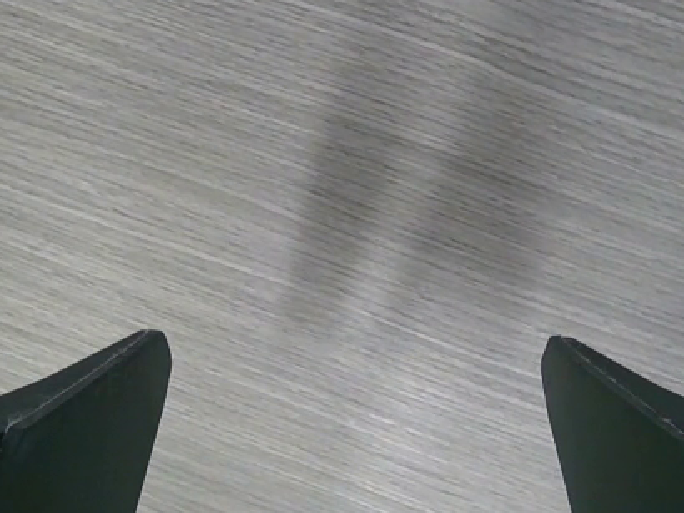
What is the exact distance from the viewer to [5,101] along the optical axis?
0.841ft

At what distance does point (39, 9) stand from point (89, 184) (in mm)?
67

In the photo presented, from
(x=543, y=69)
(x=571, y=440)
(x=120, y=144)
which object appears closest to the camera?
(x=571, y=440)

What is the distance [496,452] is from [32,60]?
0.756 feet

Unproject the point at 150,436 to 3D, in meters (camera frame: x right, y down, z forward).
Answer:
(-0.041, 0.039, 0.141)

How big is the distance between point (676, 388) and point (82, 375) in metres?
0.20

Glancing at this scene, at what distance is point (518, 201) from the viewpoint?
0.23 meters

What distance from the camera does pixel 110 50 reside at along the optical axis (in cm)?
24.6

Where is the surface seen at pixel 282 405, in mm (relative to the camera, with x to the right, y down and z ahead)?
(-23, 58, 256)

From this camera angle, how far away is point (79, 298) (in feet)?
0.86

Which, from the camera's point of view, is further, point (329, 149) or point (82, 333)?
point (82, 333)

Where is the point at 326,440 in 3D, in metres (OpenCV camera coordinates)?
(-0.006, 0.072, 0.255)

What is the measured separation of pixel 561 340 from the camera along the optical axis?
0.14m

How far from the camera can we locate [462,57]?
0.23 m

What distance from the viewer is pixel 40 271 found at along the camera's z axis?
265 mm

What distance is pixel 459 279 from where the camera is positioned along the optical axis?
0.24 m

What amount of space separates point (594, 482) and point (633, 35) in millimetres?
161

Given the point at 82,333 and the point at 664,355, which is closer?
the point at 664,355

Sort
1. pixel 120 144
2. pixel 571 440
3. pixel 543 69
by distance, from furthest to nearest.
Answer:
pixel 120 144, pixel 543 69, pixel 571 440

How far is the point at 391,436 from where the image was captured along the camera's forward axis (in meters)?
0.25

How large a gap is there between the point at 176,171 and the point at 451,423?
0.14 m

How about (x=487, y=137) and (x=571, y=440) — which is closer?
(x=571, y=440)

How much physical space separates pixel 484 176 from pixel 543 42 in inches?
1.92
